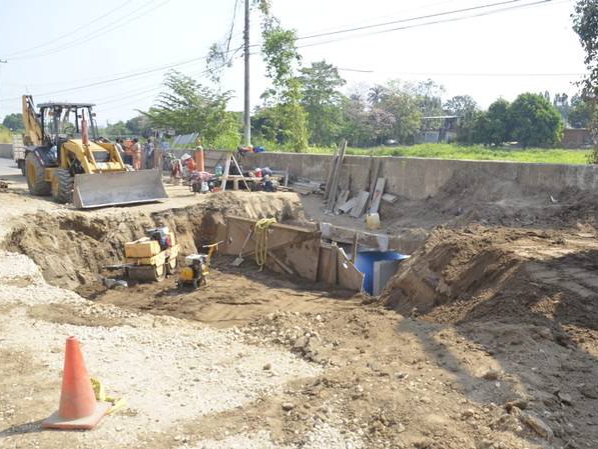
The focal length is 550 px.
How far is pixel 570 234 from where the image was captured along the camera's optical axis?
9569 millimetres

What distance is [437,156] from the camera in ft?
79.0

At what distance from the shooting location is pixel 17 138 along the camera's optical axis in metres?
23.3

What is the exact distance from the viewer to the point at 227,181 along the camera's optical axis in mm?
17153

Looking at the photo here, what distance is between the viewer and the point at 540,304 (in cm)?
593

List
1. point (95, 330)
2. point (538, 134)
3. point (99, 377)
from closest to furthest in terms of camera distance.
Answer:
point (99, 377) < point (95, 330) < point (538, 134)

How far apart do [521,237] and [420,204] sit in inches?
290

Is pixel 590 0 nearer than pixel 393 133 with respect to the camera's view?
Yes

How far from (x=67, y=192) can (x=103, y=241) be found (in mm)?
2430

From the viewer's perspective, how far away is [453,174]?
1534 centimetres

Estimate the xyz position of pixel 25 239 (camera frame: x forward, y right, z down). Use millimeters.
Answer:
(9832, -4851, 265)

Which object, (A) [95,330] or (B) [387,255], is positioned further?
(B) [387,255]

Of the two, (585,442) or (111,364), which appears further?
(111,364)

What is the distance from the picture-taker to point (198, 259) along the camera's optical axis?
10171 mm

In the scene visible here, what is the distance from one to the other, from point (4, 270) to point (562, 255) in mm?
7750

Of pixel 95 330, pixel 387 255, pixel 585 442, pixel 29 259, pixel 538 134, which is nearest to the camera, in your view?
pixel 585 442

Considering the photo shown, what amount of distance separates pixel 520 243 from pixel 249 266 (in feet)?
20.9

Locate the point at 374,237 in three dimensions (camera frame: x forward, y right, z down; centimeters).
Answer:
(1378, 190, 32)

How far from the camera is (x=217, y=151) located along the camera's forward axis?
23684 mm

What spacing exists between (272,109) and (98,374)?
22545 millimetres

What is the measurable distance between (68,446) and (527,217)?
1087cm

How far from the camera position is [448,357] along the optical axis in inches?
194

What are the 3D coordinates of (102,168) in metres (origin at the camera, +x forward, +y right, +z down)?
(13.22, -4.70, -1.34)
